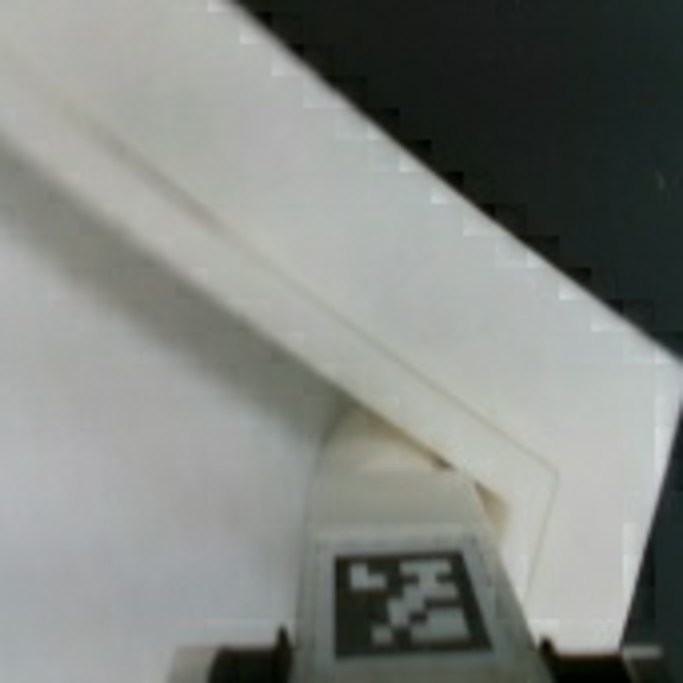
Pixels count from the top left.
Prompt: So which is further, point [677, 405] or the large white rimmed panel located at [121, 477]? Answer in JSON.
Response: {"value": "large white rimmed panel located at [121, 477]"}

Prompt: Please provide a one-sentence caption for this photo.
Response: A gripper bearing a black-and-white square marker reaches toward the corner of a pale, rimmed object against a dark background.

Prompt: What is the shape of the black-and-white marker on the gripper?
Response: Approximately square.

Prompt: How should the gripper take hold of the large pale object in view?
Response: It should grasp the raised rim gently near the corner and lift slowly to keep the object steady.

Prompt: Estimate the true distance between point [185, 453] and the large white rimmed panel located at [121, 477]. (in cm) Answer in JSON.
Response: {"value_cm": 1.5}

Prompt: Would you say point [597, 105] sits under 11cm away from the camera? Answer in JSON.
Response: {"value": false}

Prompt: Tell me the distance between the camera and point [533, 9]. (in cm) Answer in JSON.
Response: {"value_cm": 13.9}

